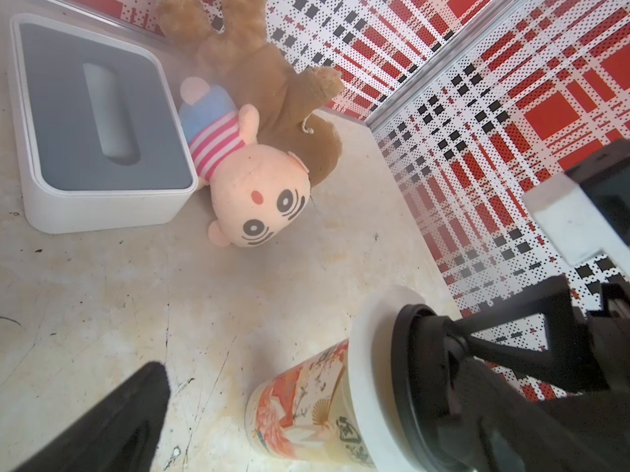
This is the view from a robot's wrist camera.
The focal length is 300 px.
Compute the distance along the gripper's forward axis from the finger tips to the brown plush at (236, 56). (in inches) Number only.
12.9
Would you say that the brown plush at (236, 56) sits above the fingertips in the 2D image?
yes
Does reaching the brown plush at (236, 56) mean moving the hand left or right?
left
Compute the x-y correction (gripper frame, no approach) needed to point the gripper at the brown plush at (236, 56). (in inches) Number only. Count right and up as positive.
-3.5, 2.9
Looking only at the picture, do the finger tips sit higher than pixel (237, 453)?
yes
